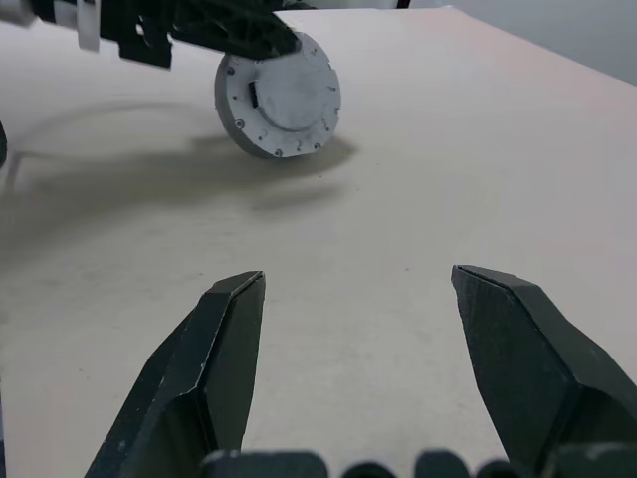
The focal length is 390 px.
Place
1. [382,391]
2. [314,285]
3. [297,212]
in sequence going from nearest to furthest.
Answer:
1. [382,391]
2. [314,285]
3. [297,212]

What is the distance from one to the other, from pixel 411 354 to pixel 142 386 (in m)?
0.15

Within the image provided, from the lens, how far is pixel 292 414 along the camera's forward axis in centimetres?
16.3

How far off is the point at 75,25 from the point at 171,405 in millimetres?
221

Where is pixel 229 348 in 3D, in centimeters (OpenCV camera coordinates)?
(-1.5, 2.0, 7.2)

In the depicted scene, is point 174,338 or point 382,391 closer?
point 174,338

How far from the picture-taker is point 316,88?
0.28 metres

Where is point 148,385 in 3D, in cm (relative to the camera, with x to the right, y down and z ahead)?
(-2.6, 2.3, 6.1)

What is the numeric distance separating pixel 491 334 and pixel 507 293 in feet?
0.04

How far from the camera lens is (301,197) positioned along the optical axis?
0.881 ft

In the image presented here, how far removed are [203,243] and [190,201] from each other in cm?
3.9

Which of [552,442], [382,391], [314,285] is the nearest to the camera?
[552,442]

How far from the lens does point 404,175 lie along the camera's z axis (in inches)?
11.88

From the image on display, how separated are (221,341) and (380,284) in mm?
161

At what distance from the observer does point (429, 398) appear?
17.5 cm

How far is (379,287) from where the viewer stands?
219 millimetres

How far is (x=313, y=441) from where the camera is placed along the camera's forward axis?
15.6 cm

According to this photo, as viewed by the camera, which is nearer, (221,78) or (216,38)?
(216,38)

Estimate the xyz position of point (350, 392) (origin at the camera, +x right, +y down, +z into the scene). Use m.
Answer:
(0.016, 0.067, 0.173)

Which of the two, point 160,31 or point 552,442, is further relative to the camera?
point 160,31

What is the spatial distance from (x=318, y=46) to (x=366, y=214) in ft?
0.40

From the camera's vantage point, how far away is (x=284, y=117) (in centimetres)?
26.8

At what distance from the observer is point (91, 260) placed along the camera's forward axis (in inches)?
8.28
